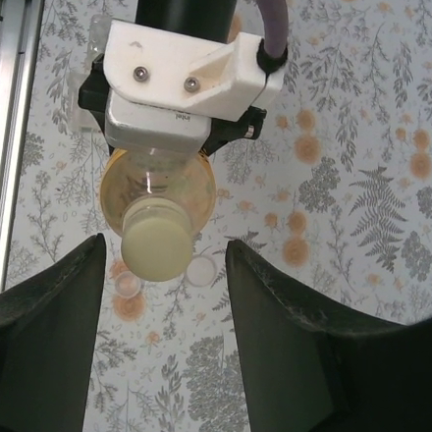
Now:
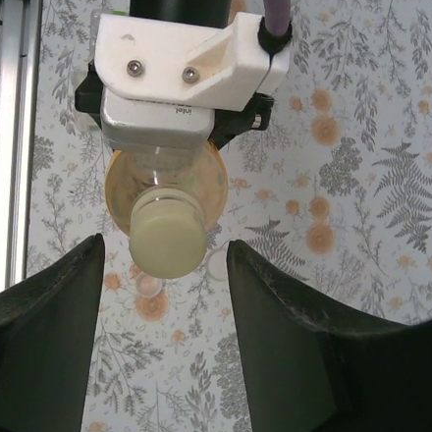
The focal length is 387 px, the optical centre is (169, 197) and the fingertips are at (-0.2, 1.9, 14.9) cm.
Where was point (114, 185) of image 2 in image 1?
[109, 183]
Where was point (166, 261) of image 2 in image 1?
[155, 263]
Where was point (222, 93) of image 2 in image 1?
[220, 104]
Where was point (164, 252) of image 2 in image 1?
[154, 254]
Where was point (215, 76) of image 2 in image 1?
[215, 88]
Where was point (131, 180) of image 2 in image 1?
[125, 179]
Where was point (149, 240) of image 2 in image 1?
[141, 241]
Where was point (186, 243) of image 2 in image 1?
[174, 247]
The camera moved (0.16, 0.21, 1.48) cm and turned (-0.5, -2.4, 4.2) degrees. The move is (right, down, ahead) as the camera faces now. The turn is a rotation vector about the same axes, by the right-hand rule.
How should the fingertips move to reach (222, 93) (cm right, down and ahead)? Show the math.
Same point in image 1: (220, 104)
Lens distortion: small
Corrected for the turn = (220, 104) rotated by (0.5, 2.4, -4.2) degrees = (230, 96)
Parallax in x = 230 - 222 = 8 px, too small to triangulate
Depth by eye: about 14.2 cm
Right of the camera = (x - centre x) * depth / focal length = (222 - 169) * 14.2 / 387 = 1.9 cm
Down from the camera = (y - centre y) * depth / focal length = (93 - 197) * 14.2 / 387 = -3.8 cm
From the fingertips = (right, down, depth) - fingertips = (1.9, -3.8, 14.2) - (-0.2, 1.9, 14.9) = (2.1, -5.7, -0.7) cm
Between the fingers? no
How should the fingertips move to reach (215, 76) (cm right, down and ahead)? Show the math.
Same point in image 1: (215, 88)
Lens distortion: small
Corrected for the turn = (215, 88) rotated by (0.5, 2.4, -4.2) degrees = (223, 80)
Parallax in x = 223 - 215 = 8 px, too small to triangulate
Depth by eye: about 13.8 cm
Right of the camera = (x - centre x) * depth / focal length = (215 - 169) * 13.8 / 387 = 1.6 cm
Down from the camera = (y - centre y) * depth / focal length = (76 - 197) * 13.8 / 387 = -4.3 cm
From the fingertips = (right, down, depth) - fingertips = (1.6, -4.3, 13.8) - (-0.2, 1.9, 14.9) = (1.8, -6.2, -1.1) cm
Between the fingers? no
